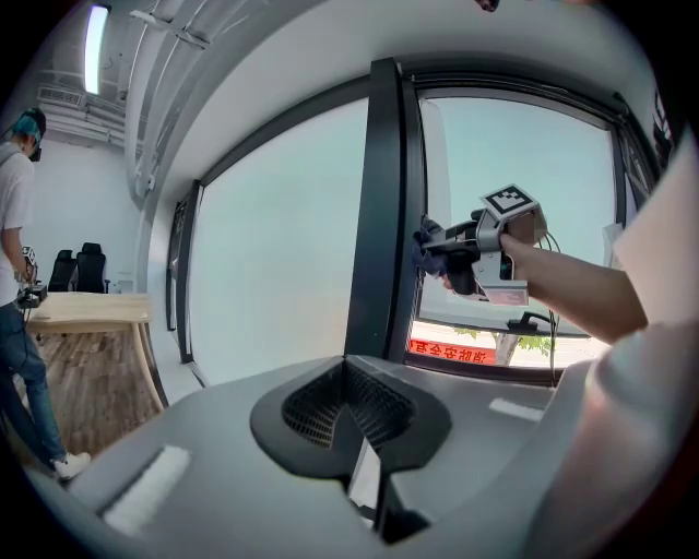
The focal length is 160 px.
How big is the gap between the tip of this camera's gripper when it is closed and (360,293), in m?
0.19

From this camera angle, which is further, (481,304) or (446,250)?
(481,304)

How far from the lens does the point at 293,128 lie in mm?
630

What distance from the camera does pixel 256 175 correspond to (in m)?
0.73

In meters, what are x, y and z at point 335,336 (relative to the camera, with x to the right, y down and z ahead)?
(-0.037, 0.191, 0.510)

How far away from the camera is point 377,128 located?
28.8cm

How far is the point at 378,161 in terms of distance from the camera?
0.29 metres

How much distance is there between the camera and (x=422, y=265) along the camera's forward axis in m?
0.26

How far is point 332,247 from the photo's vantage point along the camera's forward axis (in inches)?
20.52

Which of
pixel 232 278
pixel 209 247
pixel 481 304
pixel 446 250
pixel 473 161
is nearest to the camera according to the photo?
pixel 446 250

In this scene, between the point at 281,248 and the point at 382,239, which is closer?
the point at 382,239

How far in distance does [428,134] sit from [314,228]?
49.9 centimetres

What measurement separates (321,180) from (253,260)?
46.0cm

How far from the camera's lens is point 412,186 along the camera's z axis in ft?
0.93

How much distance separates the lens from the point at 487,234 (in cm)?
16.9

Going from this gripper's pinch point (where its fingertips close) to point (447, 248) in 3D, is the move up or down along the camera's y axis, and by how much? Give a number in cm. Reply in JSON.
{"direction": "up", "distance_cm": 9.9}

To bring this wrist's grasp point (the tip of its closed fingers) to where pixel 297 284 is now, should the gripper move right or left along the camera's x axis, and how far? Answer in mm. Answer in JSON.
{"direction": "left", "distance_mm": 188}

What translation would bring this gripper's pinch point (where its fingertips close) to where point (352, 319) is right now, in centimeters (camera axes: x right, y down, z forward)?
(0.1, 2.5, 19.3)

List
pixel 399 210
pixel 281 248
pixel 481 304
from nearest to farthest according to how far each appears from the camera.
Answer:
pixel 399 210, pixel 481 304, pixel 281 248

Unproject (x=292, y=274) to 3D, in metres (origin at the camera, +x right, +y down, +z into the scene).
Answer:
(-0.205, -0.011, 0.593)

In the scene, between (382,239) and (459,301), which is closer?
(382,239)

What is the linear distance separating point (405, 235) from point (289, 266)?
17.70 inches

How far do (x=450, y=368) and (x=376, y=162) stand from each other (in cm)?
43.5

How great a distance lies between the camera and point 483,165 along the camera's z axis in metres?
0.36

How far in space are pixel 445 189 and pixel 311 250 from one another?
1.574ft

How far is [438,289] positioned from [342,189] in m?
0.47

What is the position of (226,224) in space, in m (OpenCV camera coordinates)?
(-0.731, -0.323, 0.844)
